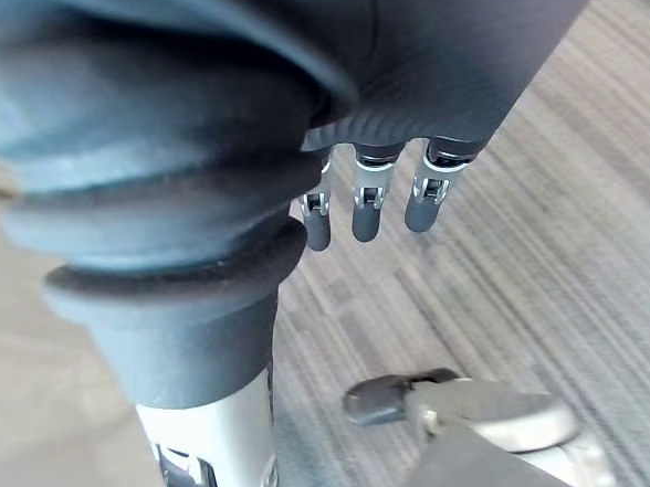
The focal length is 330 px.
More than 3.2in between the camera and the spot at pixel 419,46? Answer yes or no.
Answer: no
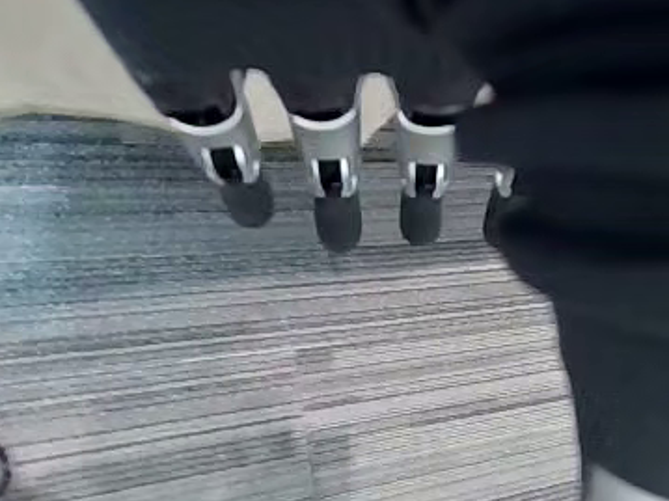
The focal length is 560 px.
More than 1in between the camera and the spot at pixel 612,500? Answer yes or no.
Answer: yes
